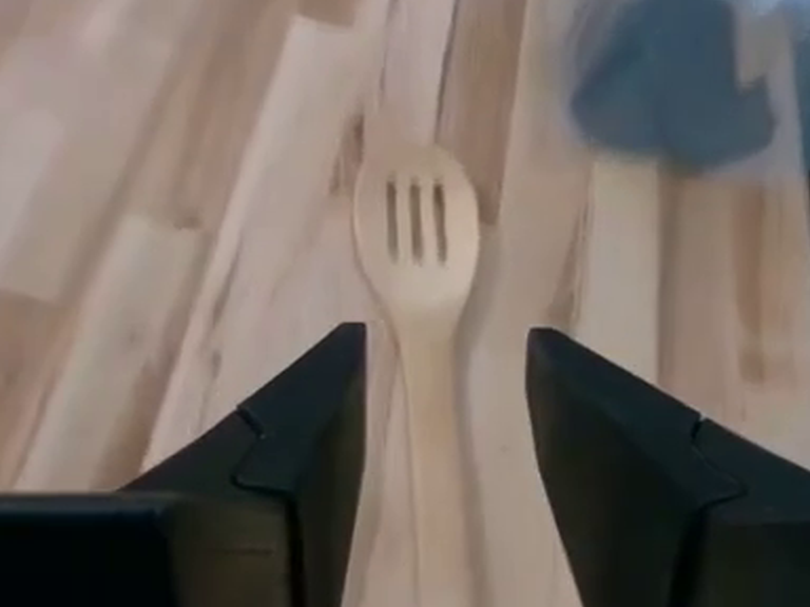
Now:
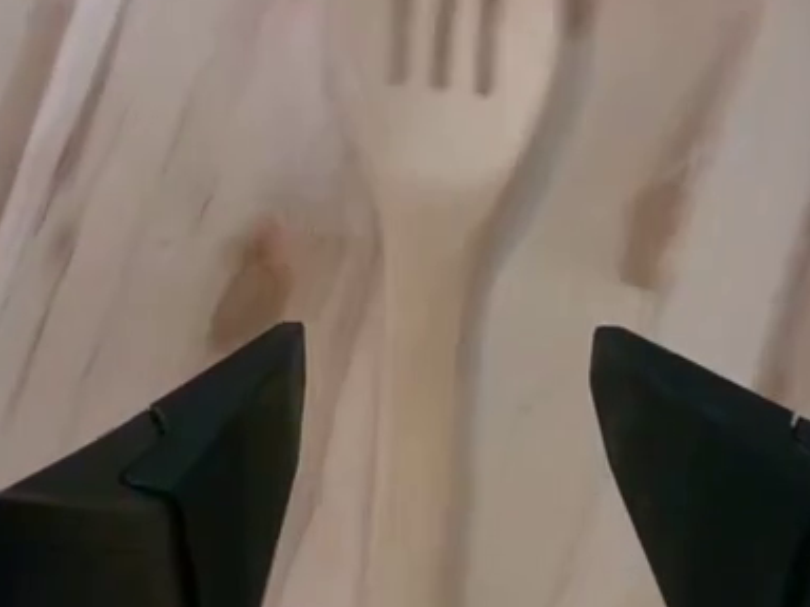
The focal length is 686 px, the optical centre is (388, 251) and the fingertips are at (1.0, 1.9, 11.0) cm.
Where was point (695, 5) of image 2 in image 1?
[554, 205]
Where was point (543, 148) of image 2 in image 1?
[482, 288]
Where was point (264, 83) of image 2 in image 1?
[321, 266]
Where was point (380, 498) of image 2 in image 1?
[420, 511]
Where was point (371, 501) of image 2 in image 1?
[414, 514]
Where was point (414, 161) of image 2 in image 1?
[410, 299]
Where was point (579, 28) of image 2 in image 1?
[491, 226]
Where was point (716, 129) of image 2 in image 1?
[583, 271]
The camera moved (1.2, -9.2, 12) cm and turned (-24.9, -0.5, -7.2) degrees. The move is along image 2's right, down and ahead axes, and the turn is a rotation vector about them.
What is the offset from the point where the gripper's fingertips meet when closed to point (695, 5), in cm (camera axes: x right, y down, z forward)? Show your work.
Same point in image 1: (554, 205)
Lens distortion: small
Without the rotation = (554, 205) rotated by (24.9, 0.5, 7.2) degrees = (608, -98)
Shift in y = -98 − 5 = -103 px
Pixels from centre = -98 − 251 = -349 px
Depth = (focal length × move down − pixels from centre × move ahead) ÷ shift = (686 × (-9.2) − (-349) × 12) ÷ (-103) = (-6311.2 − (-4188)) ÷ (-103) = -2123.2 ÷ (-103) = 20.6 cm
Right of the camera = (x − centre x) × depth ÷ focal length = (695 − 388) × 20.6 ÷ 686 = 9.2 cm
Down from the camera = (y − centre y) × depth ÷ focal length = (5 − 251) × 20.6 ÷ 686 = -7.4 cm
From the fingertips = (right, down, depth) − fingertips = (9.2, -7.4, 20.6) − (1.0, 1.9, 11.0) = (8.2, -9.3, 9.6) cm
Between the fingers? no
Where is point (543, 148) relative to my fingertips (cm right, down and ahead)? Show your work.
Same point in image 1: (482, 288)
Lens distortion: small
Without the rotation = (482, 288) rotated by (24.9, 0.5, 7.2) degrees = (509, -9)
Shift in y = -9 − 148 = -157 px
Pixels from centre = -9 − 251 = -260 px
Depth = (focal length × move down − pixels from centre × move ahead) ÷ shift = (686 × (-9.2) − (-260) × 12) ÷ (-157) = (-6311.2 − (-3120)) ÷ (-157) = -3191.2 ÷ (-157) = 20.3 cm
Right of the camera = (x − centre x) × depth ÷ focal length = (543 − 388) × 20.3 ÷ 686 = 4.6 cm
Down from the camera = (y − centre y) × depth ÷ focal length = (148 − 251) × 20.3 ÷ 686 = -3.0 cm
From the fingertips = (right, down, depth) − fingertips = (4.6, -3.0, 20.3) − (1.0, 1.9, 11.0) = (3.6, -4.9, 9.3) cm
Between the fingers? no
